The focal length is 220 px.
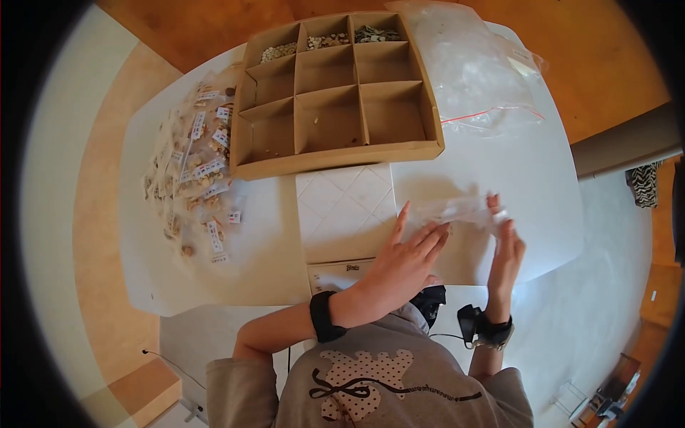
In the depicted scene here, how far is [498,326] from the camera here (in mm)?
239

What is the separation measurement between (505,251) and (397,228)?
147 mm

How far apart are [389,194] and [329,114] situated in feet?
0.517

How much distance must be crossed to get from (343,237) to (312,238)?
1.59 inches

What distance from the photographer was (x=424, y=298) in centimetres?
46.0

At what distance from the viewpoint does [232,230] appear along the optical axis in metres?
0.312

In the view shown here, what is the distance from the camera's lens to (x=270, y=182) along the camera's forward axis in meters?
0.331

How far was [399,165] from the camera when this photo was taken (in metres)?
0.316

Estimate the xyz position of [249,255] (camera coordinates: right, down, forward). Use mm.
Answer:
(-170, 67, 319)

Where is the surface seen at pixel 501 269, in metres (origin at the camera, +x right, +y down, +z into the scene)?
(0.186, 0.072, 0.227)

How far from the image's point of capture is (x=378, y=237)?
11.11 inches

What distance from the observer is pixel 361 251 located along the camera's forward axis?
28.4 cm

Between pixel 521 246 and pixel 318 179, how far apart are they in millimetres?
290

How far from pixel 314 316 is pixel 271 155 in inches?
9.59

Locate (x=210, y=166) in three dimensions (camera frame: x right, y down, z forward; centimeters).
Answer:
(-21.8, -7.0, 27.2)

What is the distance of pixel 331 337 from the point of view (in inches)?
8.50

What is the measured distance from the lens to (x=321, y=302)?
0.769 ft

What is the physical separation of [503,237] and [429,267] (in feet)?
0.344
